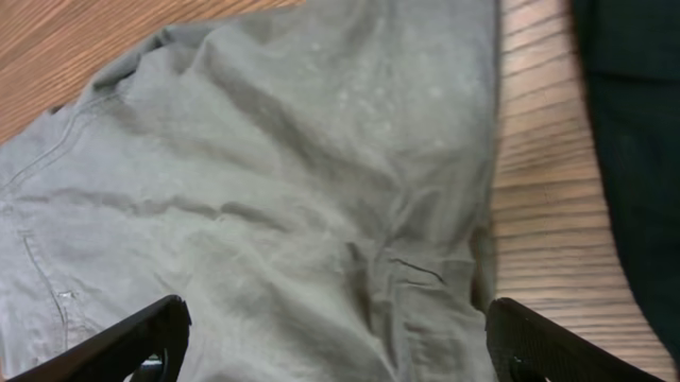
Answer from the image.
wrist frame vert delta from the tool axis to the black garment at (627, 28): 7.3 centimetres up
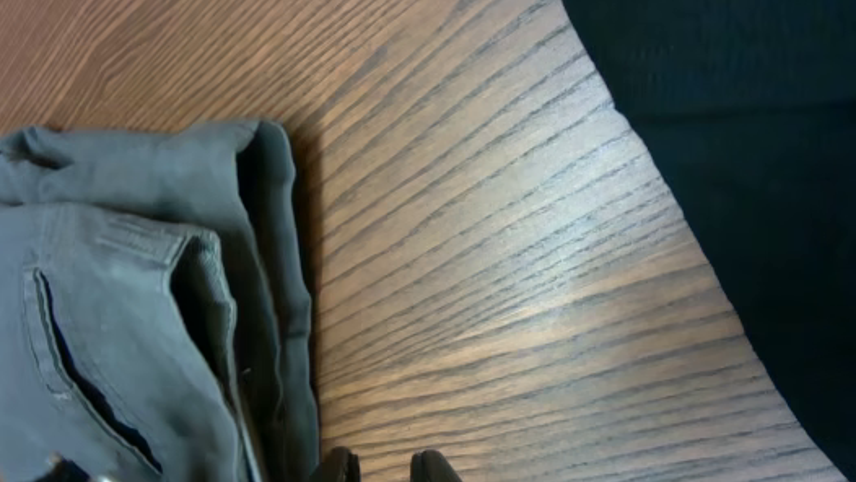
wrist frame vert delta from the tool axis to the black garment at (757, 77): 6.4 centimetres up
